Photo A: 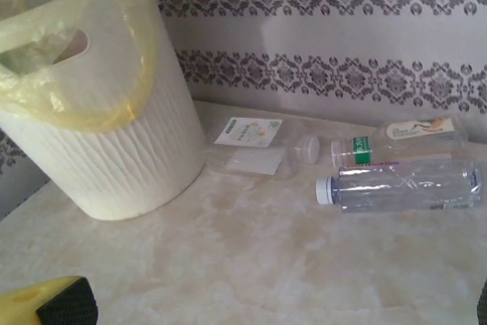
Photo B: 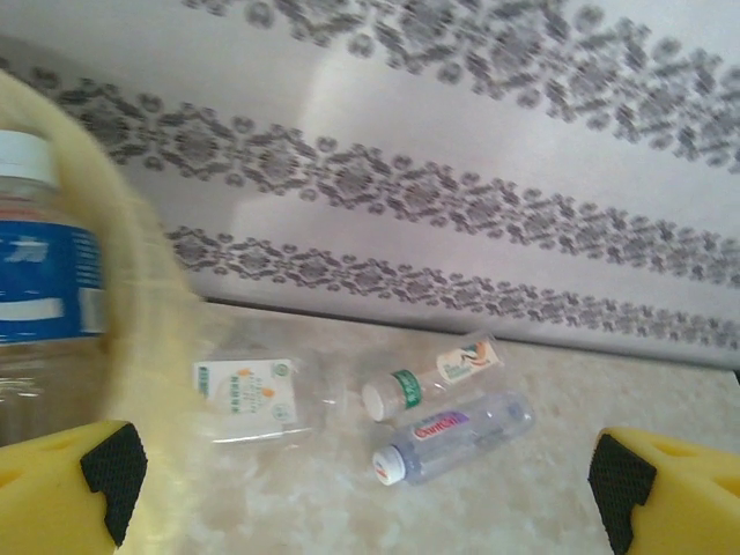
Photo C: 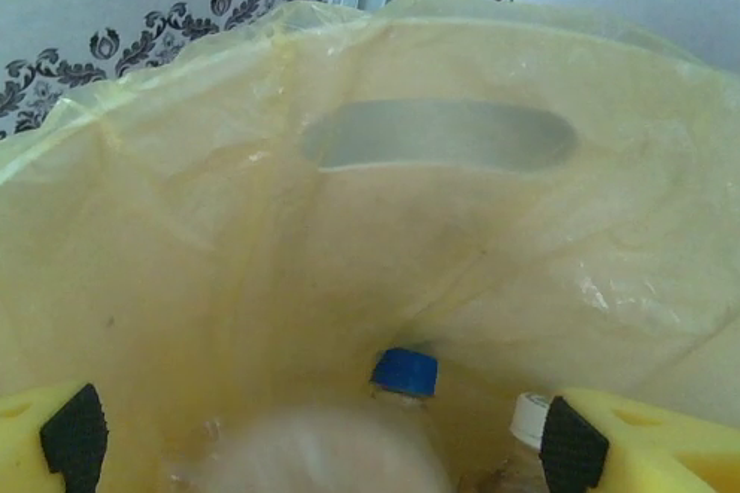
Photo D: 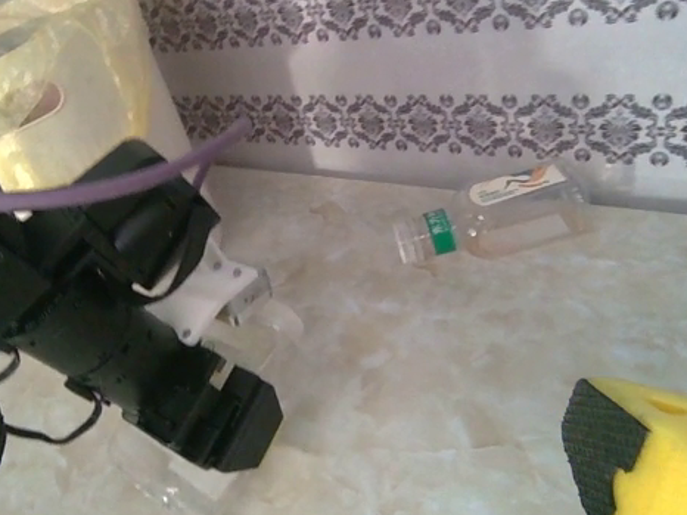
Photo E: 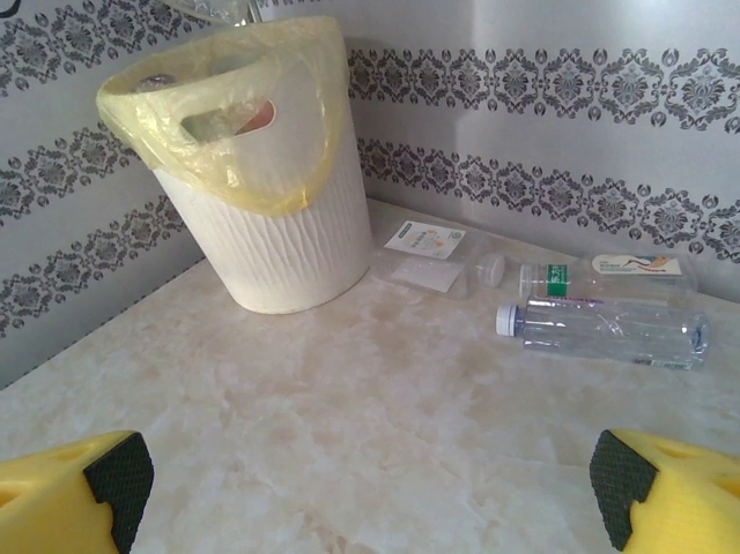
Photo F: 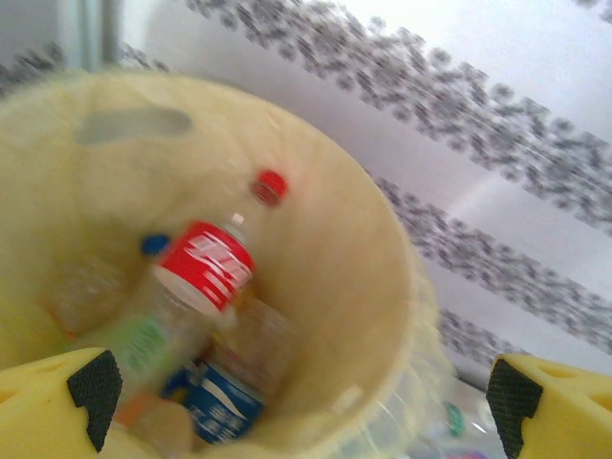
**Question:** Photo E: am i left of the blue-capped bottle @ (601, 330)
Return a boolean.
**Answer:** True

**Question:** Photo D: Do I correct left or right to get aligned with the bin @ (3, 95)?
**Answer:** Left

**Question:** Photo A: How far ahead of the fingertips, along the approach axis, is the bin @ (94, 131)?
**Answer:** 0.346 metres

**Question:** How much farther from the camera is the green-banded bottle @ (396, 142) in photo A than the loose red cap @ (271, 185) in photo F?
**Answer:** 0.144 metres

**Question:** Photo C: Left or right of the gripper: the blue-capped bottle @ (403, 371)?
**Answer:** Right

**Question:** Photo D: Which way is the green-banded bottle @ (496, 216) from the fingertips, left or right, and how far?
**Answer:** 0.182 metres to the right

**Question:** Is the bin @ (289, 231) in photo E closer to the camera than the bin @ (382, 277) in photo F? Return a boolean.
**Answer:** False

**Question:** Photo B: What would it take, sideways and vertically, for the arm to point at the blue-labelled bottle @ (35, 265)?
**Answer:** 0.128 metres to the left and 0.001 metres up

